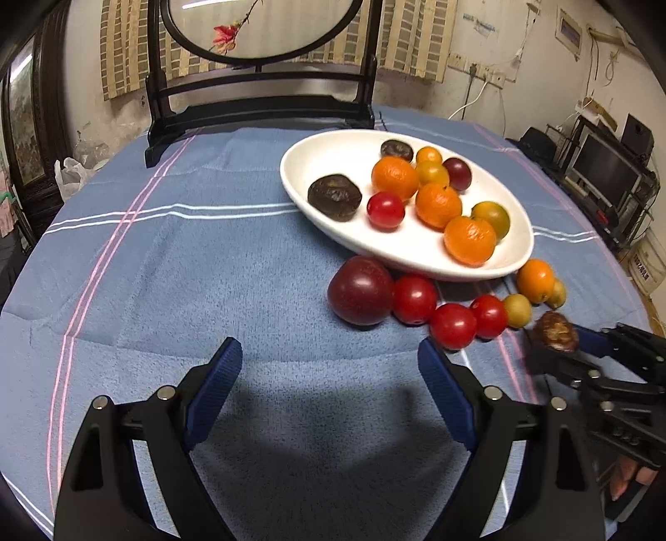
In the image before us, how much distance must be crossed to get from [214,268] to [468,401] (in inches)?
6.77

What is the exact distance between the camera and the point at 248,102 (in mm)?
323

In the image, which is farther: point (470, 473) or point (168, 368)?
point (168, 368)

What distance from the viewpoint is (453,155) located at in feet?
0.950

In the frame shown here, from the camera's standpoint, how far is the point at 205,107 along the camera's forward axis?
31.2cm

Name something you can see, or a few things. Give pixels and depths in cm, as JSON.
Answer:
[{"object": "dark red plum", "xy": [361, 290], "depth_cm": 13.4}]

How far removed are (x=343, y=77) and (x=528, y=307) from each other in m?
0.391

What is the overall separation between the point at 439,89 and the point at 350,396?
1.252 meters

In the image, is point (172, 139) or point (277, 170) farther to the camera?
point (172, 139)

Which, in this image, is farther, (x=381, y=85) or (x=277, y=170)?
(x=381, y=85)

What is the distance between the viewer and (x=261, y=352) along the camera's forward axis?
13.7 centimetres

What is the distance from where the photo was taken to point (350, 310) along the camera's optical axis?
0.445 feet

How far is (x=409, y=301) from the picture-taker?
0.477 ft

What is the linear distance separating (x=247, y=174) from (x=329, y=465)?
0.280 metres

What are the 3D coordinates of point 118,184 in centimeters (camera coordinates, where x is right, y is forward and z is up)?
(-28.7, 24.5, 12.2)

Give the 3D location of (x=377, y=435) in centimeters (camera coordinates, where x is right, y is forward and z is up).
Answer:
(2.5, 11.1, -8.3)

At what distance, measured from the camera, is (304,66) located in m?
0.772

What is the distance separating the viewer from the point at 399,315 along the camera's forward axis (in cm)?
15.0
